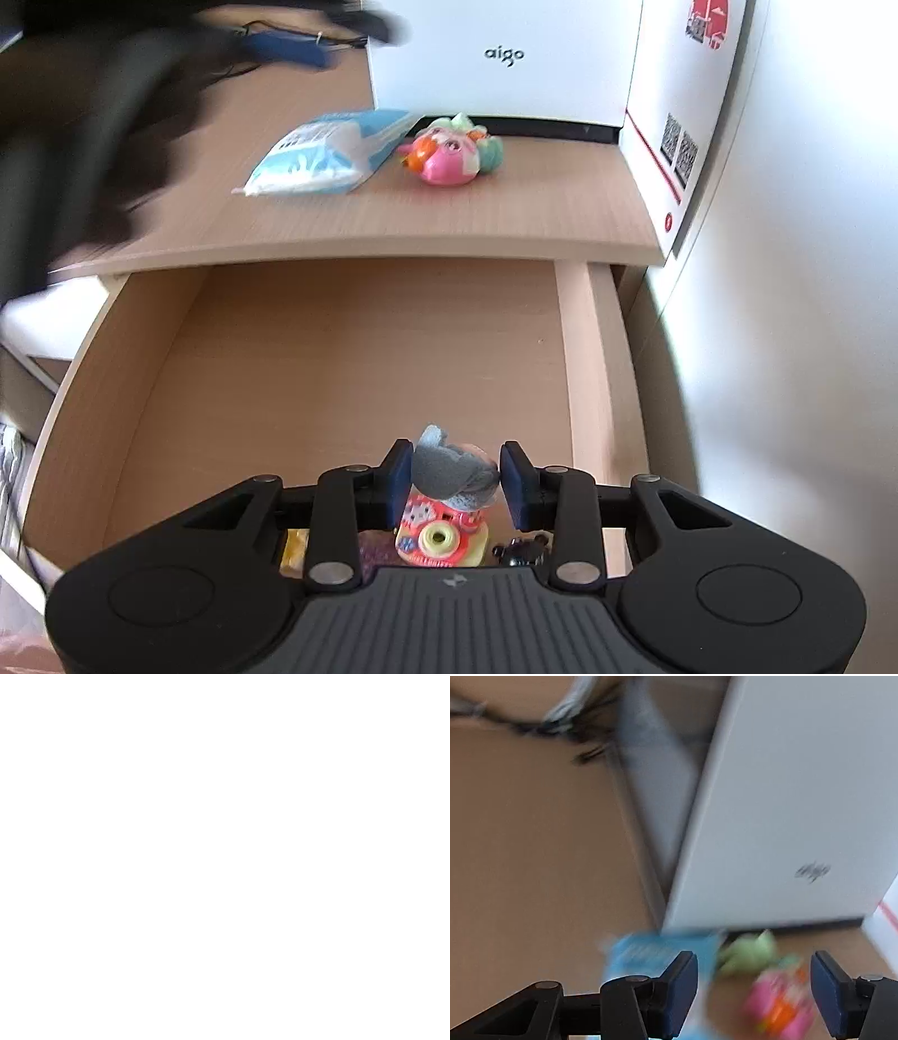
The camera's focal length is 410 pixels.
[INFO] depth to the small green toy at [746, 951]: 30.1 centimeters
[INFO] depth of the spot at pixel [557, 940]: 28.4 centimeters
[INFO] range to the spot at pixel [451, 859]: 32.4 centimeters
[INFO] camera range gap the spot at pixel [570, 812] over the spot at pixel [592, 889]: 8.6 centimeters
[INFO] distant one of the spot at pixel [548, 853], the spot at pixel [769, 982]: The spot at pixel [548, 853]
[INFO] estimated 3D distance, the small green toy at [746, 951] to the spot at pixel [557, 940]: 14.1 centimeters
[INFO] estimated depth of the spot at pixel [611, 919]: 31.8 centimeters
